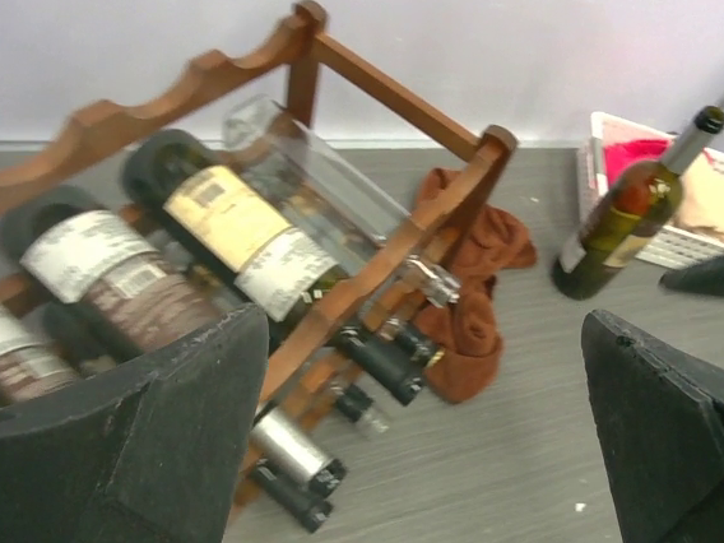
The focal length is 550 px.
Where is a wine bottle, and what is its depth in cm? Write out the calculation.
Pixel: (107, 275)
Edge pixels: (71, 310), (139, 236)
Size in pixels = √((139 - 71)² + (310 - 236)²) = 100 px
Actual size ≈ 6.4 cm
Distance from the camera = focal length · actual size / size in pixels = 550 · 6.4 / 100 = 35.2 cm
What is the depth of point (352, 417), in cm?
51.0
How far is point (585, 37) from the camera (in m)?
0.768
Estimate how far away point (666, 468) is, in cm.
9.4
